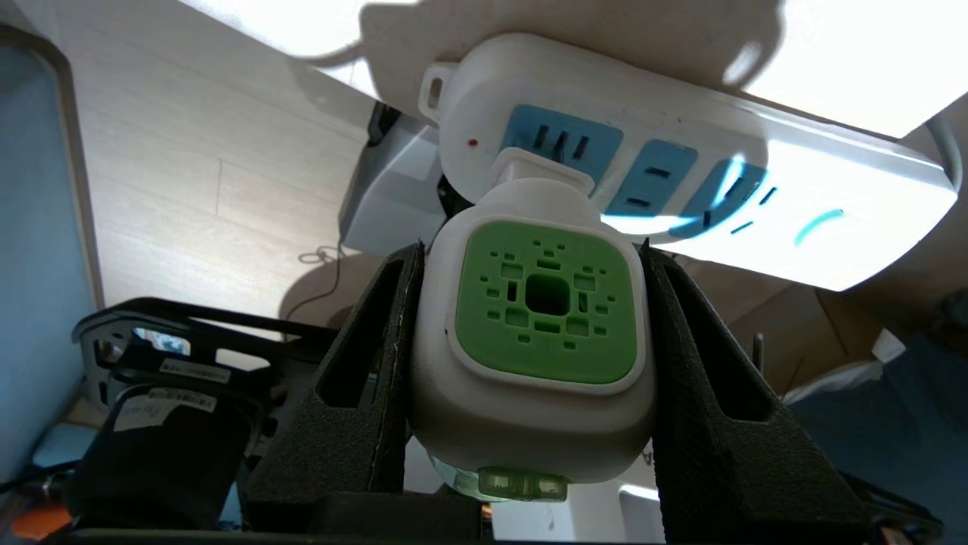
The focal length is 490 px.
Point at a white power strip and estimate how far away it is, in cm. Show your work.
Pixel: (754, 188)
Edges: (420, 97), (933, 227)
Apparent span = √((933 − 420)² + (227 − 97)²) = 529 px
Physical span ≈ 19.8 cm
Depth = focal length × physical span ÷ apparent span = 490 × 19.8 ÷ 529 = 18.3 cm
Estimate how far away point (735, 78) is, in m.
0.178
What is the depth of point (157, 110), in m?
1.060
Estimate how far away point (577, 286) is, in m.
0.093
